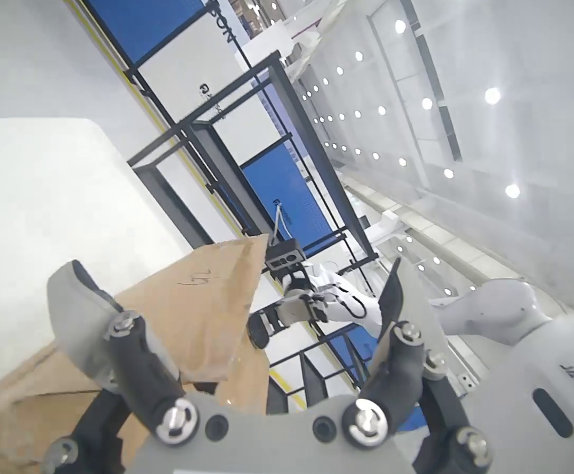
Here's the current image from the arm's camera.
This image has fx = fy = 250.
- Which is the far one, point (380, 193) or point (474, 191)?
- Point (380, 193), by depth.
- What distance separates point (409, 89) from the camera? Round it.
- Roughly 15 feet.
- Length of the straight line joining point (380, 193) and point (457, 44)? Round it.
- Around 11 feet.
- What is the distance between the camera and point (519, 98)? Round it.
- Roughly 10 feet from the viewpoint.
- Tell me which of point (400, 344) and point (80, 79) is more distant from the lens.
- Point (80, 79) is the more distant one.
